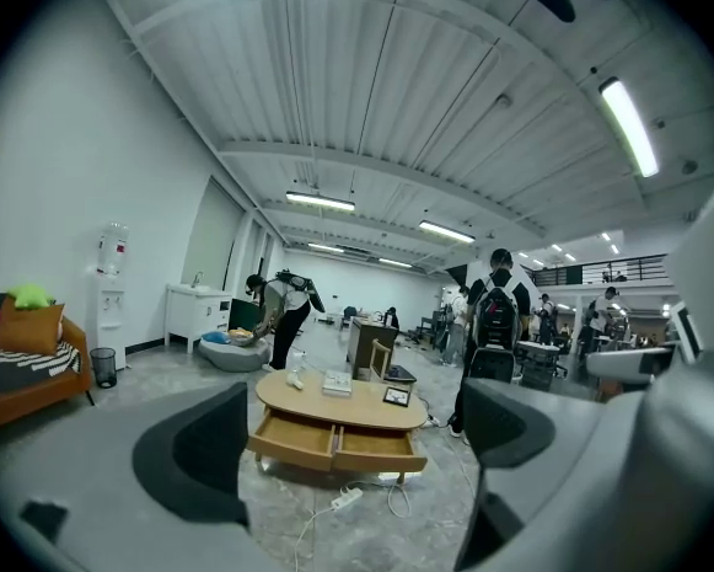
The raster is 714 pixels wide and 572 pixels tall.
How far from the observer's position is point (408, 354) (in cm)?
413.1

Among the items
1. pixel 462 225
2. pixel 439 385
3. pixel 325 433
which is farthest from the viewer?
pixel 462 225

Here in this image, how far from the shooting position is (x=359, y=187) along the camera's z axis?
9.796 feet

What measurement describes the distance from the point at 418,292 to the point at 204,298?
4.987 metres

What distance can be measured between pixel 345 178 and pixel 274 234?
9.234ft

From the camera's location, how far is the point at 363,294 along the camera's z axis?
16.506 ft

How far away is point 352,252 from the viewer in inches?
191.91

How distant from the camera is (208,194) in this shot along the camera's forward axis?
247.7cm

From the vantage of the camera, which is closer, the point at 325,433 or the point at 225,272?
the point at 325,433

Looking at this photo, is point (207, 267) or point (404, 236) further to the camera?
point (404, 236)

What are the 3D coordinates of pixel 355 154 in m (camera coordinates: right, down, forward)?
(-0.019, -1.727, 2.156)

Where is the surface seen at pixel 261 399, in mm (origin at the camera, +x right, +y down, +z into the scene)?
(-490, 572, 790)

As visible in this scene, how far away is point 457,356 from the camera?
12.003 ft

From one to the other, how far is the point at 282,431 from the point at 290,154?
2784 mm

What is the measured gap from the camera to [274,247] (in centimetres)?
470.9

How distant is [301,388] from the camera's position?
979mm

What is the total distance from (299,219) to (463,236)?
377.0 cm

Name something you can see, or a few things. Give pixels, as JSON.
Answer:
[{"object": "black bin", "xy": [105, 367]}, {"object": "white wall", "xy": [52, 190]}, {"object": "water dispenser", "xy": [112, 287]}, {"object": "ribbed white ceiling", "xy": [374, 115]}]
